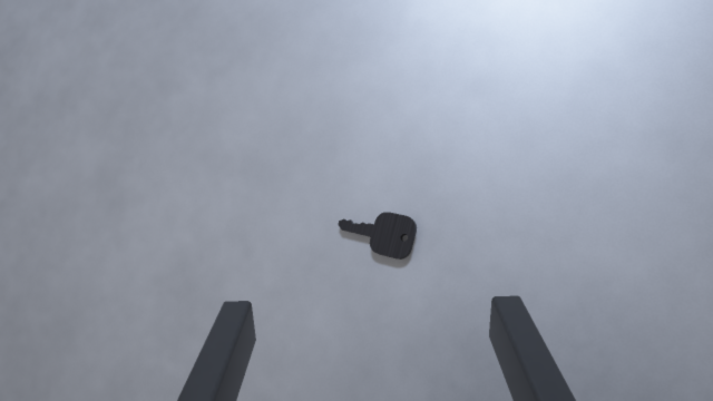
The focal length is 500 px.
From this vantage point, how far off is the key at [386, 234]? Approximately 26.9 cm.
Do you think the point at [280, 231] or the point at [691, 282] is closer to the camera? The point at [691, 282].
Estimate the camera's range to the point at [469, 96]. Approximately 27.3 cm.
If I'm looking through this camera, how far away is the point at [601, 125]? Approximately 24.2 cm.
